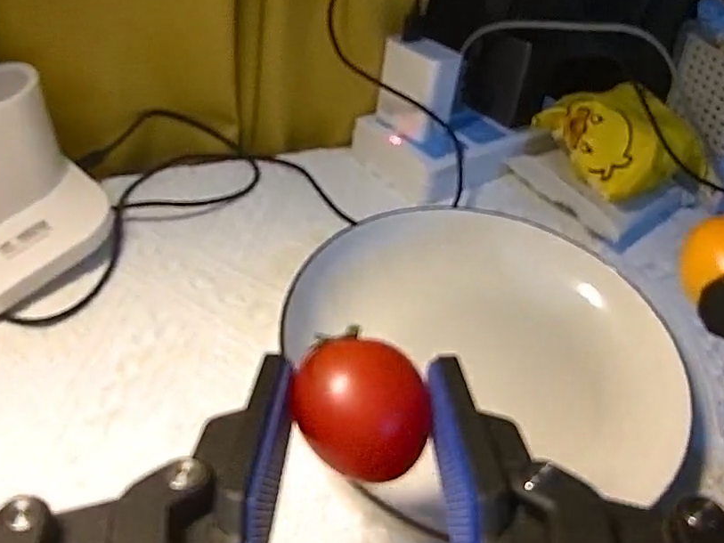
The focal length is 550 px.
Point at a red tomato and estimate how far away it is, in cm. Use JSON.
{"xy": [362, 409], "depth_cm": 10.2}
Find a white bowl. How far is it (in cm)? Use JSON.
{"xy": [540, 304], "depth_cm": 26.1}
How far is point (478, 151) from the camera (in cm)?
34.3
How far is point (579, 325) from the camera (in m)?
0.25
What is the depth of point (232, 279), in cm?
25.7
